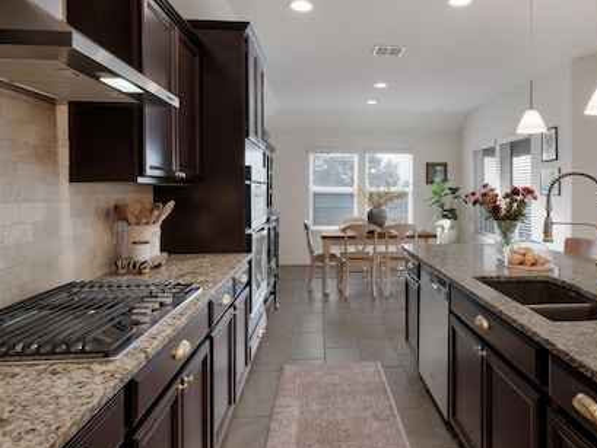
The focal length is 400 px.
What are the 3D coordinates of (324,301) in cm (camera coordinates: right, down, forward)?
(35, 91, 495)

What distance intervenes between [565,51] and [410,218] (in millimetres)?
4260

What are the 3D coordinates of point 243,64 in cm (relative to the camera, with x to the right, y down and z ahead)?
(-36, -109, 276)

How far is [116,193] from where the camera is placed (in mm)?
2539

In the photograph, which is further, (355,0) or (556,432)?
(355,0)

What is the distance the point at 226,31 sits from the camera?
2.76m

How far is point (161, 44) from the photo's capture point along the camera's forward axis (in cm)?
217

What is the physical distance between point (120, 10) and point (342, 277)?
3.96m

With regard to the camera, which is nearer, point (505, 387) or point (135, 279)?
point (505, 387)

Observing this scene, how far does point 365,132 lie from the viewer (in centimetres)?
727

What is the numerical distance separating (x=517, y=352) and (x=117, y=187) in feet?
7.48

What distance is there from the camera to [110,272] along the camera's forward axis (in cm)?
243

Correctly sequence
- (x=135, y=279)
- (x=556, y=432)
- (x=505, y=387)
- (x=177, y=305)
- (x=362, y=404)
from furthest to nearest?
(x=362, y=404), (x=135, y=279), (x=177, y=305), (x=505, y=387), (x=556, y=432)

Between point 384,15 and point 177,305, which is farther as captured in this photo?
point 384,15

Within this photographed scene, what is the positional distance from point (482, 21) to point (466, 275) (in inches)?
87.5

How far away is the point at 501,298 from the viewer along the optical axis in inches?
60.5

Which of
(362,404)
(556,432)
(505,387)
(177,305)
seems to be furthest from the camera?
(362,404)

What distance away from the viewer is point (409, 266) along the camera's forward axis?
2995 millimetres

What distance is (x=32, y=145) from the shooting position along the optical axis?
1.86m

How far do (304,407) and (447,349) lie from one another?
39.6 inches

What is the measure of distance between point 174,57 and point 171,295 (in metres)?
1.37

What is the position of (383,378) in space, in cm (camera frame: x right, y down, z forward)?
(62, 109, 290)

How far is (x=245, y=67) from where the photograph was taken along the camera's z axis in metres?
2.81
